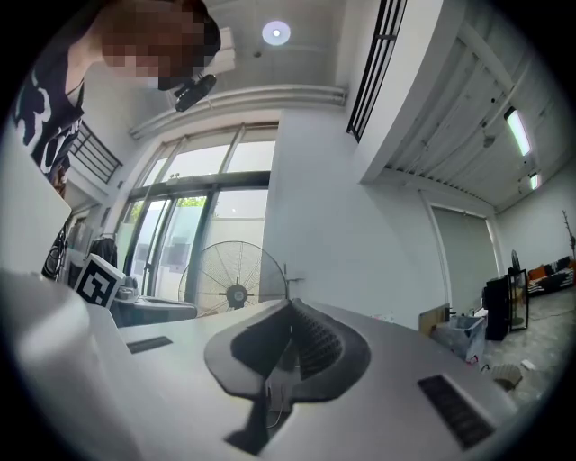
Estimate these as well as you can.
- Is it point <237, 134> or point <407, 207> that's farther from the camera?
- Point <237, 134>
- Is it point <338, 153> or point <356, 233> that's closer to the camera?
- Point <356, 233>
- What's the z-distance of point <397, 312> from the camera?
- 1.16 m
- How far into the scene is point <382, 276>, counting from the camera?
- 1.31 m
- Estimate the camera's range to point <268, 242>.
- 1.41 m
